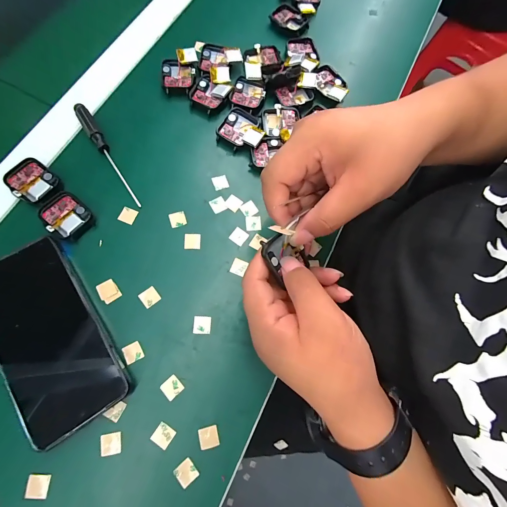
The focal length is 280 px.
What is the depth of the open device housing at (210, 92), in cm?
31.9
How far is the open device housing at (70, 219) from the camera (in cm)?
26.9
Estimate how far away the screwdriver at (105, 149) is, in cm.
29.0
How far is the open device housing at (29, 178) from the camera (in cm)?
27.4
